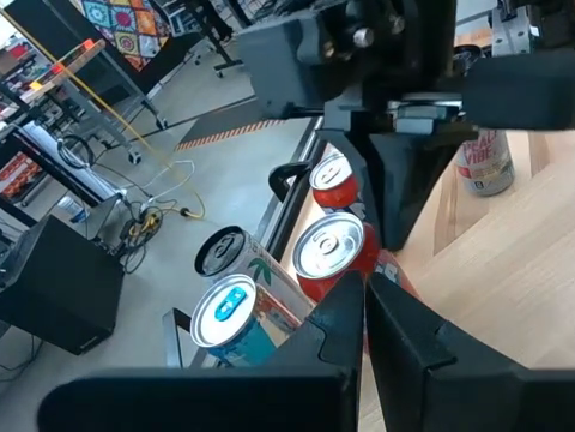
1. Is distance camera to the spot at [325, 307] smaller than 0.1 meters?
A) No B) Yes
B
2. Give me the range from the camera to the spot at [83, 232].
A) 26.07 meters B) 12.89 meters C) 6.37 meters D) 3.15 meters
D
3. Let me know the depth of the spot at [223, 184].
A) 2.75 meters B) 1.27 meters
A
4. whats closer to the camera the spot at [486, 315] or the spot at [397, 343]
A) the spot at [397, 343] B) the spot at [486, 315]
A
